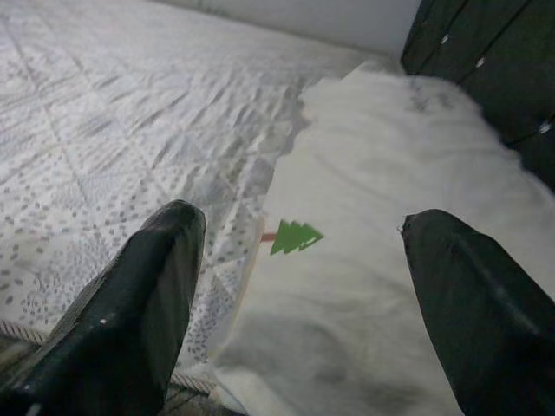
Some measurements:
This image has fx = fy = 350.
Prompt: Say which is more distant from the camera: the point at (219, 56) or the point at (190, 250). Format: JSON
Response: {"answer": "point at (219, 56)"}

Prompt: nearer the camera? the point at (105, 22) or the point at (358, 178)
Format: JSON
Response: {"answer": "point at (358, 178)"}

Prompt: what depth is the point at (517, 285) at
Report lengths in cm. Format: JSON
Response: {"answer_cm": 6.6}

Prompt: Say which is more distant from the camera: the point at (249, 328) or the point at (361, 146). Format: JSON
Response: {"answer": "point at (361, 146)"}

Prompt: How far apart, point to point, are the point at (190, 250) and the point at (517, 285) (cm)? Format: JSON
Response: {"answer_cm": 6.9}

